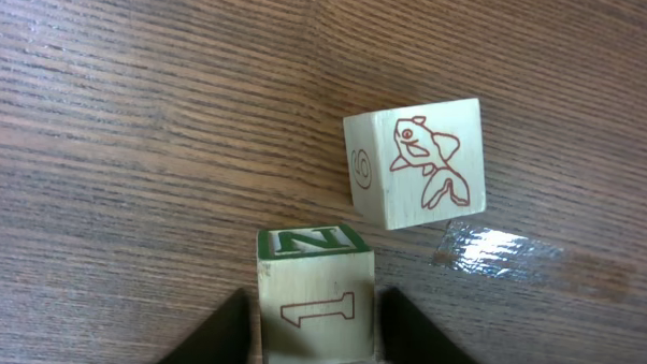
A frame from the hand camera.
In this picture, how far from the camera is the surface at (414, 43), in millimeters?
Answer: 116
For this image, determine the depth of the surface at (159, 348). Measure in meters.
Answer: 0.111
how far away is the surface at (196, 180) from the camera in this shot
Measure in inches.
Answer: 4.3
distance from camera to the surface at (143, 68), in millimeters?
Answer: 102
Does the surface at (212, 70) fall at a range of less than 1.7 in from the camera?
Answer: no
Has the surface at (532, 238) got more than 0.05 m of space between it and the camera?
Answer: yes
